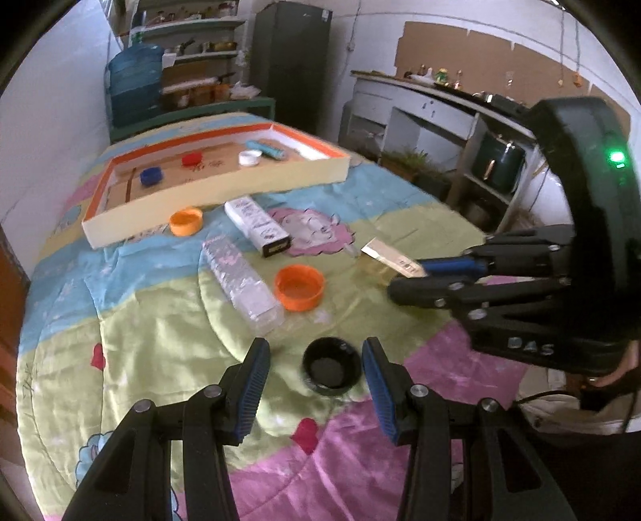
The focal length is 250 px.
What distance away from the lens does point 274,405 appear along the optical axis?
0.106 m

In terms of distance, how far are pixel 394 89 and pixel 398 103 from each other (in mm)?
88

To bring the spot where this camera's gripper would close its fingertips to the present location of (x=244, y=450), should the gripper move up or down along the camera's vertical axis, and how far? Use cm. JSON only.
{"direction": "down", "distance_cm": 4.3}

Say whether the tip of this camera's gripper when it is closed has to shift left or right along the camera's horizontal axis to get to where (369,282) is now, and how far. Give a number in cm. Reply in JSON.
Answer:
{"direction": "right", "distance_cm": 3.7}

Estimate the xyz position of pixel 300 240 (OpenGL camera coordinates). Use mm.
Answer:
(-14, 32, -196)

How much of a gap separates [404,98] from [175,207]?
1.361m

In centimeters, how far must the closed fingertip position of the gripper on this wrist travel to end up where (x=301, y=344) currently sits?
0.8

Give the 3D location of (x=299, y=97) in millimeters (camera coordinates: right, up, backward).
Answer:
(-169, 1681, -1802)

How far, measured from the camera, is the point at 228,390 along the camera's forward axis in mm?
78

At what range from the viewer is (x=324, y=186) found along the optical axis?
267 millimetres

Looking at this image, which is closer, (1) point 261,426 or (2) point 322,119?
(1) point 261,426

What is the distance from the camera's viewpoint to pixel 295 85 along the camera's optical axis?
5.550ft

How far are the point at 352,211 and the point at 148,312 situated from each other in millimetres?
201

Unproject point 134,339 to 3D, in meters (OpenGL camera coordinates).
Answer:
(-0.111, -0.036, -0.115)

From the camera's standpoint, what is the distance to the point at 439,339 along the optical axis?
0.143 metres

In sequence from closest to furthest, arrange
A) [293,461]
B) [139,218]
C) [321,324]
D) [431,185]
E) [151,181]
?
[293,461], [321,324], [139,218], [151,181], [431,185]

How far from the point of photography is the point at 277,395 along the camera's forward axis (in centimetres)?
11.0

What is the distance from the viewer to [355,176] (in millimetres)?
307

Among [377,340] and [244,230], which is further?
[244,230]

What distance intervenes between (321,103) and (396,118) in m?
1.214

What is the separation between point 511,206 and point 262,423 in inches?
50.77

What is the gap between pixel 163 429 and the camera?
0.199ft

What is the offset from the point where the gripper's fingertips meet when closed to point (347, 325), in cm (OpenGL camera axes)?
(1.8, 0.8, -1.5)

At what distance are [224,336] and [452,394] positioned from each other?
0.446 ft

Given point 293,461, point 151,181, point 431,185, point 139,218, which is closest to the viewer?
point 293,461

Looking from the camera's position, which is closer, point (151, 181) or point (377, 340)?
point (377, 340)

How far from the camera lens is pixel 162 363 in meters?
0.110
